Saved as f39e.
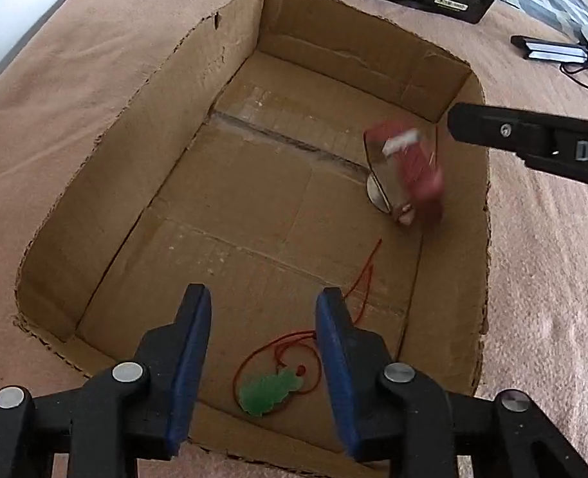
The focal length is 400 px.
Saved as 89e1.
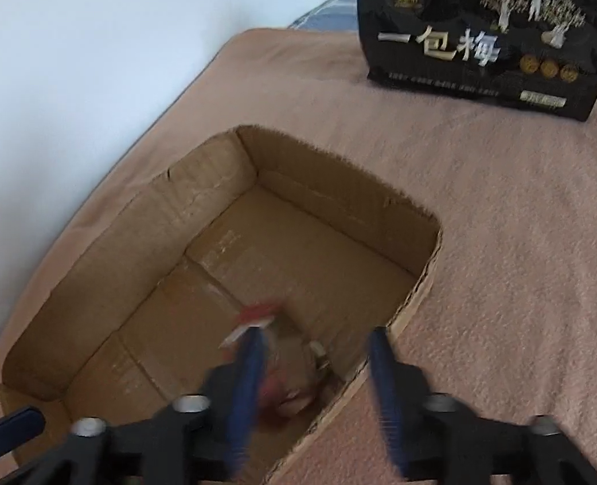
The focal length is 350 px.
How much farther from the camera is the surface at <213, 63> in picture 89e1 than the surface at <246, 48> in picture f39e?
169mm
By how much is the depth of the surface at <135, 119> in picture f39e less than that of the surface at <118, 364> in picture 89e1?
47mm
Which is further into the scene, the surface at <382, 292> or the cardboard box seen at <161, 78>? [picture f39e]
the surface at <382, 292>
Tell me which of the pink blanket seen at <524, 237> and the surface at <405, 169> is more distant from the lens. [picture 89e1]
the surface at <405, 169>
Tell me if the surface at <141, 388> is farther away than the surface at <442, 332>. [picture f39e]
nope
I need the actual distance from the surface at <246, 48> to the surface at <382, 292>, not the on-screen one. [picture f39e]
195mm
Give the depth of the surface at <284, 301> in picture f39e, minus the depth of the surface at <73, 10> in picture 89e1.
-60mm
